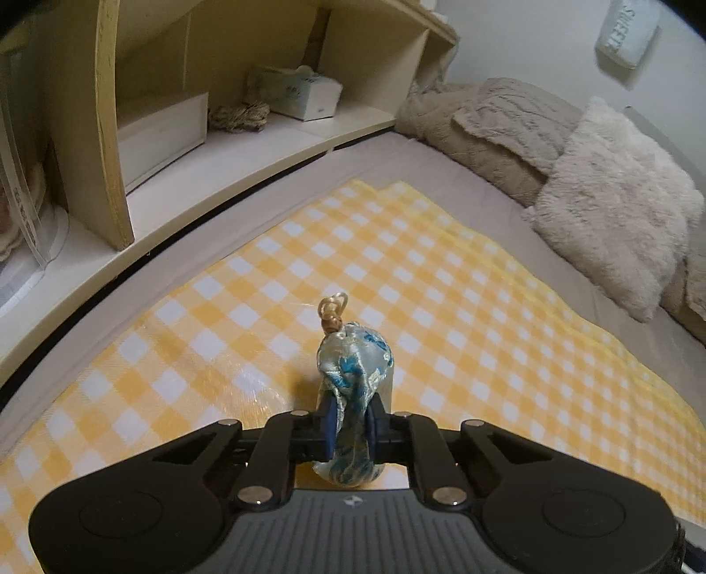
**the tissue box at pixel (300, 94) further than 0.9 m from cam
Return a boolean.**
false

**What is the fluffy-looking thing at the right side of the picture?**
It's a pale, fluffy square cushion.

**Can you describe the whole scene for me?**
A black gripper is holding or closing around a small pale pouch with a blue pattern, over a yellow and white checked covering. On the left is a cream-coloured shelf unit with a few things on it, including white boxes. Cushions lie along the right side, near a pale wall.

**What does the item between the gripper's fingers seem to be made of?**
It seems to be made of shiny, satin-like fabric with a cord at the top.

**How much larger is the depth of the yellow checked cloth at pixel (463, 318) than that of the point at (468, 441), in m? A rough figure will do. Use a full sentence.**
The difference in camera distance, the yellow checked cloth at pixel (463, 318) minus the point at (468, 441), is 0.24 m.

